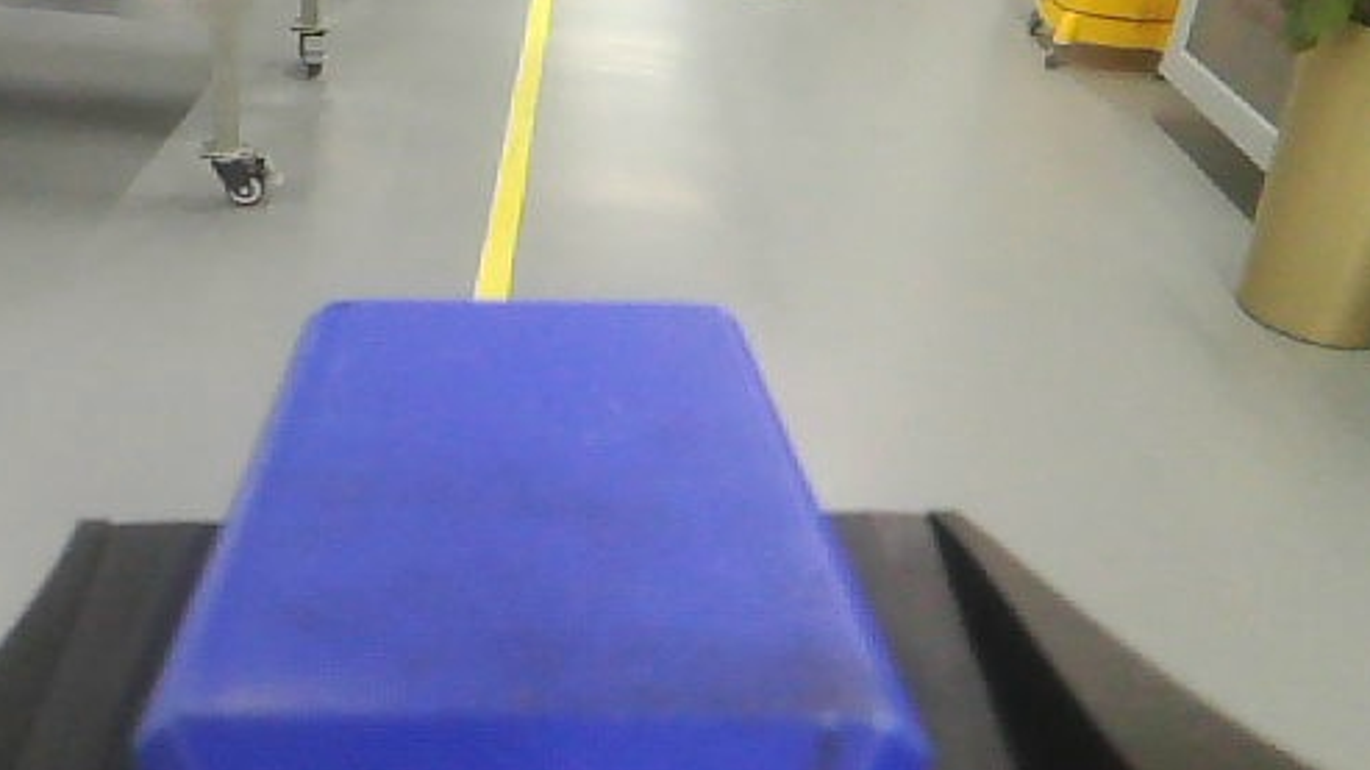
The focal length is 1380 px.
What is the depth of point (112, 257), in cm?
227.5
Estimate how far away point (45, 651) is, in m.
0.089
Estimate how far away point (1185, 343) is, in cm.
229.0
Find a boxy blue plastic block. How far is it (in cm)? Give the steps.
Location: (529, 671)
Endpoints: (182, 625), (873, 625)
Span in the image = 873 - 182 = 691 px
Actual span ≈ 4.0 cm
Distance from the camera = focal length * actual span / span in the image = 1380 * 4.0 / 691 = 8.0 cm
